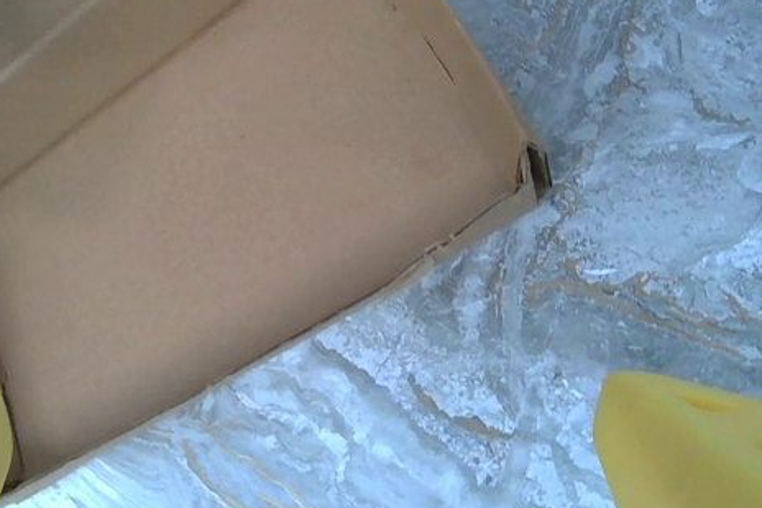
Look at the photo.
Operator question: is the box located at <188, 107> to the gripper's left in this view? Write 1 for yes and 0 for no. 1
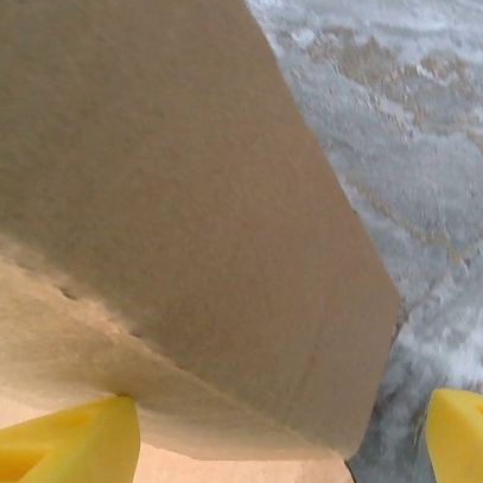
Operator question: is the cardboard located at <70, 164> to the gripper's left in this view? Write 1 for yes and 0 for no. 1
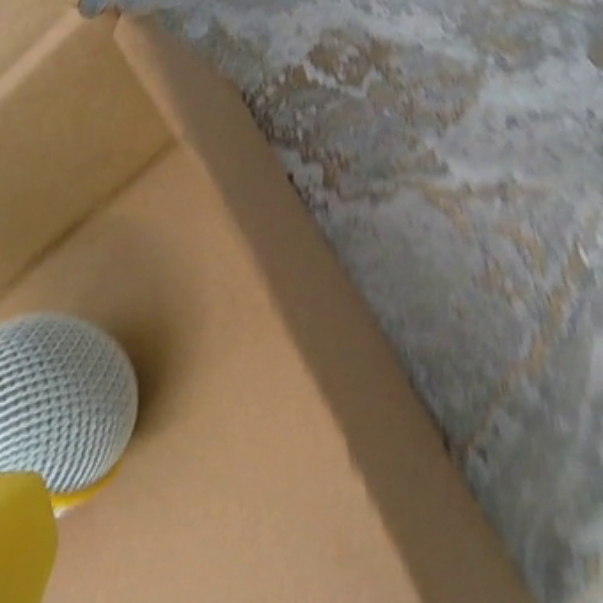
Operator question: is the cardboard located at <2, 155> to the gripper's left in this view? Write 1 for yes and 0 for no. 1
